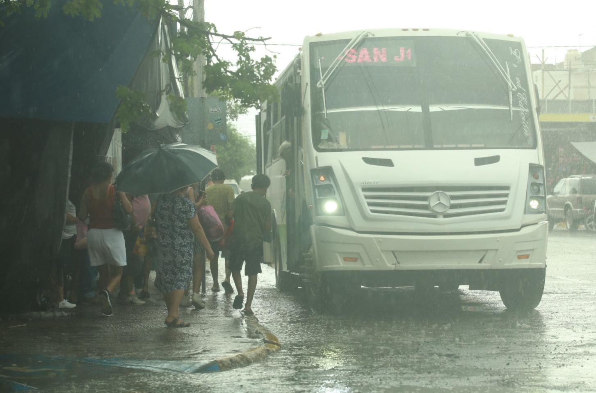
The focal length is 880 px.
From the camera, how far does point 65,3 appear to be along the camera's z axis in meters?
8.73

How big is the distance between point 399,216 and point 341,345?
6.97ft

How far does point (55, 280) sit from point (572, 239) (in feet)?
62.3

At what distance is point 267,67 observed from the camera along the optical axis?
29.1 ft

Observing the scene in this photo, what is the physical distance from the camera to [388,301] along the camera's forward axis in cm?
1175

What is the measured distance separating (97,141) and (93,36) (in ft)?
5.54

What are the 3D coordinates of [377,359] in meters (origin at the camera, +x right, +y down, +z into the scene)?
(0.63, 1.30, 6.98)

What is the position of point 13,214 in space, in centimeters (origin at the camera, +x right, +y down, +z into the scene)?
(-305, 20, 945)

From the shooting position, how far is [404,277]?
952cm

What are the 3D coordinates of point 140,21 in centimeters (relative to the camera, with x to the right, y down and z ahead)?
(-163, -181, 913)

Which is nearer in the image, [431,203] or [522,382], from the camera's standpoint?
[522,382]

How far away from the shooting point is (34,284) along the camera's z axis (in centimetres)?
982

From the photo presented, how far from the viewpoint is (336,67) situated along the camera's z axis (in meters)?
10.2

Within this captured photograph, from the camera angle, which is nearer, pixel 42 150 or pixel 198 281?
pixel 42 150

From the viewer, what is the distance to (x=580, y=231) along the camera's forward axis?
101 feet

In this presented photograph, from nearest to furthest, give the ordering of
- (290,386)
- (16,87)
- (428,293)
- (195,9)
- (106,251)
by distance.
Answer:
(290,386) < (16,87) < (106,251) < (428,293) < (195,9)

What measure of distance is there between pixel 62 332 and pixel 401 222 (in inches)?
144

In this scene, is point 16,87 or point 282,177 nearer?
point 16,87

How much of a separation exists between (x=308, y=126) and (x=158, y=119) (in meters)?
4.00

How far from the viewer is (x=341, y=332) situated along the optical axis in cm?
867

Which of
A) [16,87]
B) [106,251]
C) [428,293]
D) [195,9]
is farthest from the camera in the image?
[195,9]

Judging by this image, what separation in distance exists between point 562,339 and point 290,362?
8.89ft

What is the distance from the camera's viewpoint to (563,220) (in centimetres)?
3170
